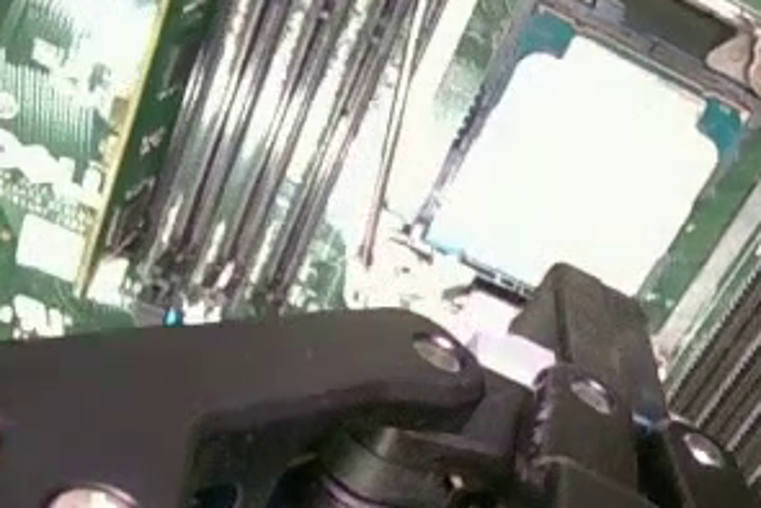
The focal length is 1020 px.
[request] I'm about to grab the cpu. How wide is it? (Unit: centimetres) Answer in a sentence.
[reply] Side to side, the width of the cpu is about 4.5 cm.
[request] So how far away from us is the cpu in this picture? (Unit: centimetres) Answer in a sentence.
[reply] The photo places the cpu at a depth of 20.1 cm.
